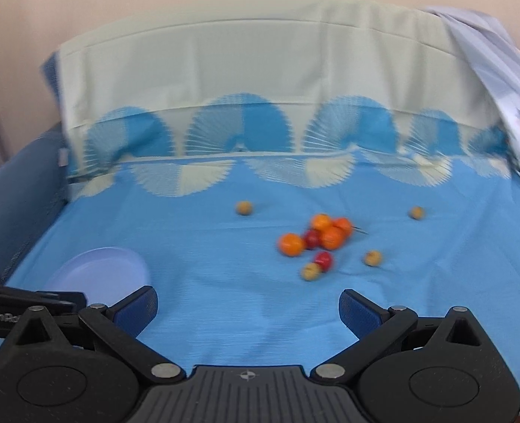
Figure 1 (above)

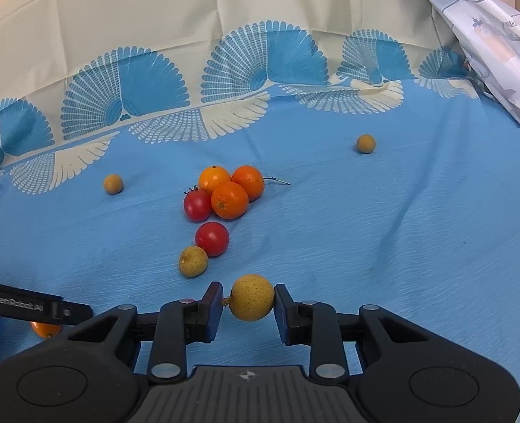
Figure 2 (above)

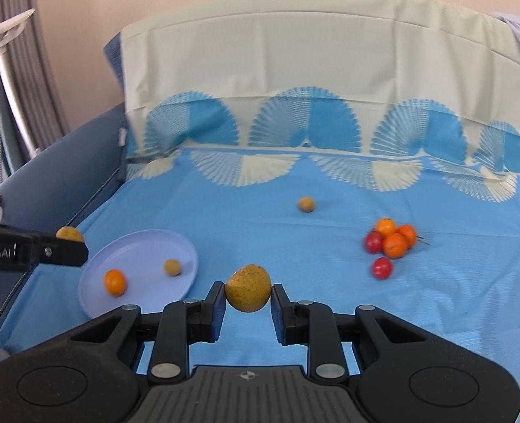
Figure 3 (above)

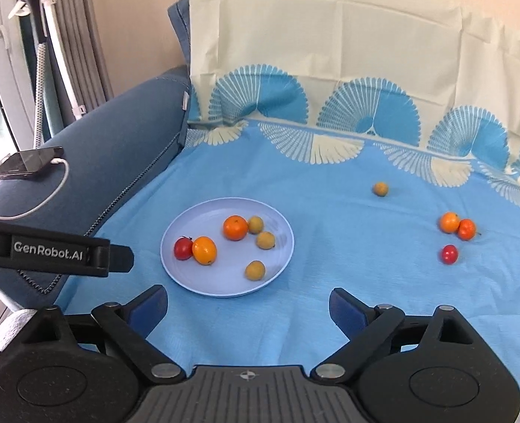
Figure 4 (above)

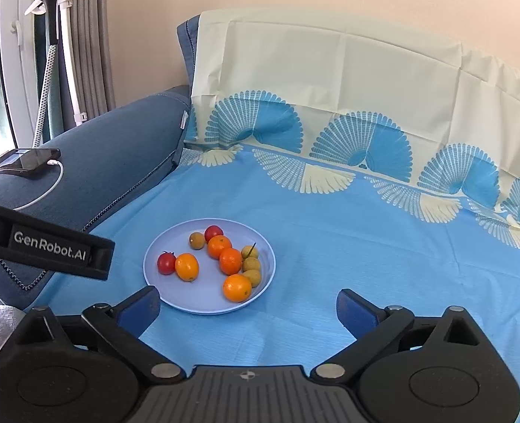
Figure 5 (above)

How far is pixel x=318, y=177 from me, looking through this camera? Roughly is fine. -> Close to 25 in.
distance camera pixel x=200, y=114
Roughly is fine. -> Estimated at 27 in.
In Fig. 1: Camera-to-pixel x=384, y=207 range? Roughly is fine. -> Roughly 20 in.
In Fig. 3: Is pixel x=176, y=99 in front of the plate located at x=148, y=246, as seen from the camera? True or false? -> False.
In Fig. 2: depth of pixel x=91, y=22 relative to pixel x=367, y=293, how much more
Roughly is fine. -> by 7 in
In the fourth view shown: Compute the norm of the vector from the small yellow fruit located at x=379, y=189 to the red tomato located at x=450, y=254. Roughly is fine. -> Roughly 7 in.
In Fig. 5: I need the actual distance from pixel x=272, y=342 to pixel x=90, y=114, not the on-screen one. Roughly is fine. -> Estimated: 40 in.
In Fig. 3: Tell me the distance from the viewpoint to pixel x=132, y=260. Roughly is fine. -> 16 in.
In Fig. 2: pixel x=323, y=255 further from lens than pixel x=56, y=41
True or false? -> False.
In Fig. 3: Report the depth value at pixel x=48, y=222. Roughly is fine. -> 17 in from the camera.
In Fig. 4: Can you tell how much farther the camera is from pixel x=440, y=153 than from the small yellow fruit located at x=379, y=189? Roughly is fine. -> Estimated 4 in.
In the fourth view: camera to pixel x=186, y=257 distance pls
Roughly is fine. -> Estimated at 15 in.
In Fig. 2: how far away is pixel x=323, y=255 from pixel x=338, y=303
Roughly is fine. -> Just about 2 in.
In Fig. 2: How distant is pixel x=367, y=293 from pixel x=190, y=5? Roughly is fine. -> Estimated: 22 in.
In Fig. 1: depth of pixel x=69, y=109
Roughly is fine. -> The depth is 23 in.
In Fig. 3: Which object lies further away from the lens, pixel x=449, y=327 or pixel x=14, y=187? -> That's pixel x=14, y=187.
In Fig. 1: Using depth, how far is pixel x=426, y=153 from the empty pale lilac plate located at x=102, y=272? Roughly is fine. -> roughly 32 in
